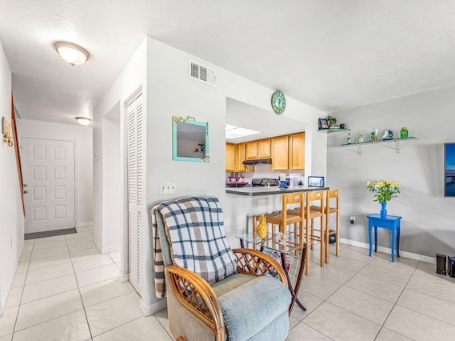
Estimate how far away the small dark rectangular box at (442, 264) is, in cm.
276.0
